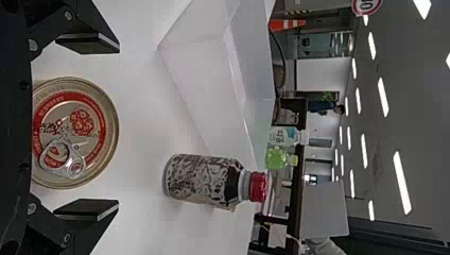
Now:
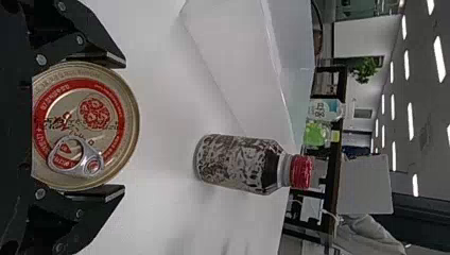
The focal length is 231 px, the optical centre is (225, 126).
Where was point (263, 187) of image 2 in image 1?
[226, 200]
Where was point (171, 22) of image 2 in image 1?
[149, 56]
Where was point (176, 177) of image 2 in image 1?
[147, 192]
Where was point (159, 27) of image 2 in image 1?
[139, 59]
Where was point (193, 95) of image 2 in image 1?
[165, 118]
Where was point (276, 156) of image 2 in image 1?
[237, 172]
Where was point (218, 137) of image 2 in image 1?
[186, 156]
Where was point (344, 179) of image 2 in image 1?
[306, 203]
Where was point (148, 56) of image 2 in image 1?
[128, 83]
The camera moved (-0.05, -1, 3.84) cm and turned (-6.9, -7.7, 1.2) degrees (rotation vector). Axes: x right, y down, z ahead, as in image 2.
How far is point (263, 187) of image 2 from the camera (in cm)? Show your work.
Match in image 1: (226, 200)
Lens distortion: small
Corrected for the turn = (226, 200) rotated by (6.9, 7.7, -1.2) degrees = (258, 171)
Shift in y = 171 - 187 = -16 px
Pixels from centre = 171 - 126 = 45 px
Depth = (focal length * move down - pixels from centre * move ahead) / shift = (231 * (-1) - 45 * 3.84) / (-16) = (-231 - 172.8) / (-16) = -403.8 / (-16) = 25.2 cm
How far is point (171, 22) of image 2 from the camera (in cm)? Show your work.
Match in image 1: (149, 56)
Lens distortion: small
Corrected for the turn = (149, 56) rotated by (6.9, 7.7, -1.2) degrees = (178, 29)
Shift in x = 178 - 171 = 7 px, too small to triangulate
Depth by eye ~ 23.4 cm
